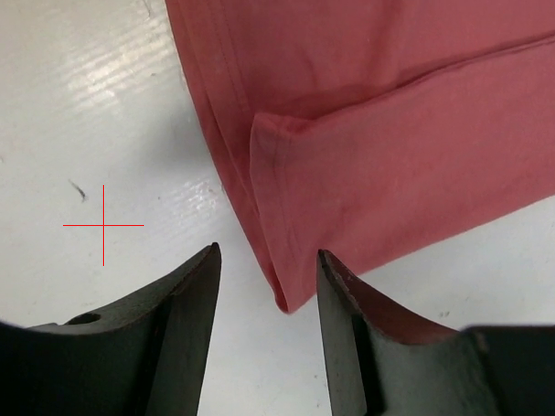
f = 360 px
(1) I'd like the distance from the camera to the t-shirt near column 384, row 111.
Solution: 20.6 centimeters or so.
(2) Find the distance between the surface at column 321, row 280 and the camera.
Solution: The camera is 13.6 centimeters from the surface at column 321, row 280.
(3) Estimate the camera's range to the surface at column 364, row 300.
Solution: About 9.0 centimeters from the camera.
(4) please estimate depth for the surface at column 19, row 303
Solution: Roughly 22.0 centimeters.
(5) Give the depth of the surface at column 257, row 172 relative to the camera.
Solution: 19.5 centimeters from the camera.
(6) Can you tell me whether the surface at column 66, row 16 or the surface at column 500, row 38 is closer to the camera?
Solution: The surface at column 66, row 16 sits closer.
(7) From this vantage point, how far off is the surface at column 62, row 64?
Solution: Maybe 17.5 centimeters.
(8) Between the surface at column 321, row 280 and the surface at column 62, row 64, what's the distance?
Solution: Around 16.0 centimeters.
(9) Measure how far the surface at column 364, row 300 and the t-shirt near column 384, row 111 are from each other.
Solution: Roughly 14.6 centimeters.
